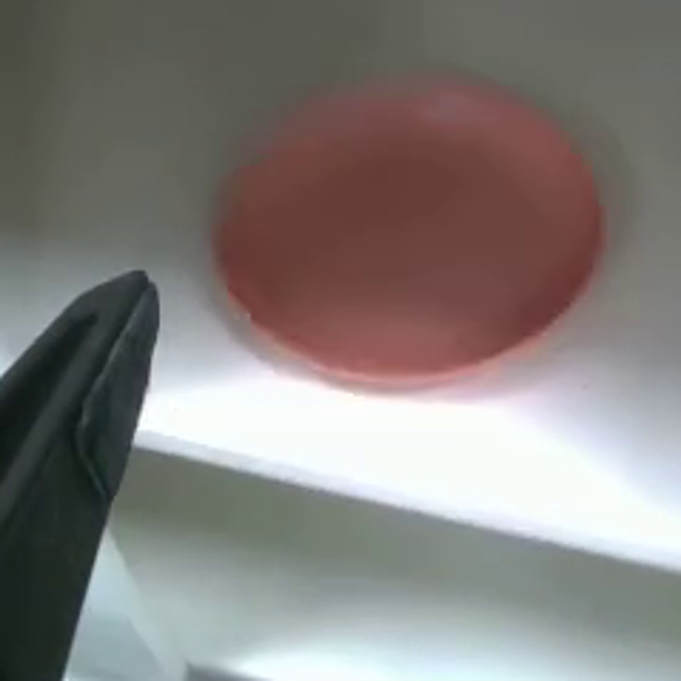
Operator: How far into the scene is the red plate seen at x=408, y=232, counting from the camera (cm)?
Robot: 40.7cm
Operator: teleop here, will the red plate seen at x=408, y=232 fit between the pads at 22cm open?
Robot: Yes
